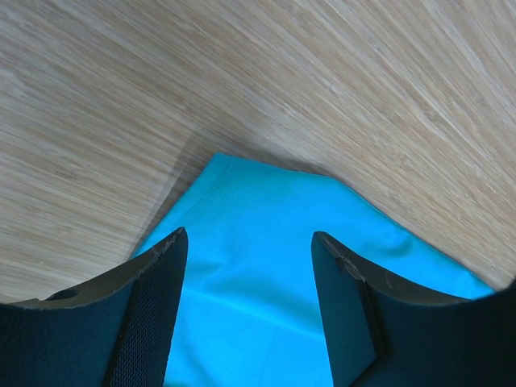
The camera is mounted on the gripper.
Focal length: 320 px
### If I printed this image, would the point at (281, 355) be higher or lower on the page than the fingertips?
Lower.

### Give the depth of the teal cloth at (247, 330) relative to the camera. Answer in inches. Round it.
10 inches.

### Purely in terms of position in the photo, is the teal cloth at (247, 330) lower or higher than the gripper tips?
Lower.

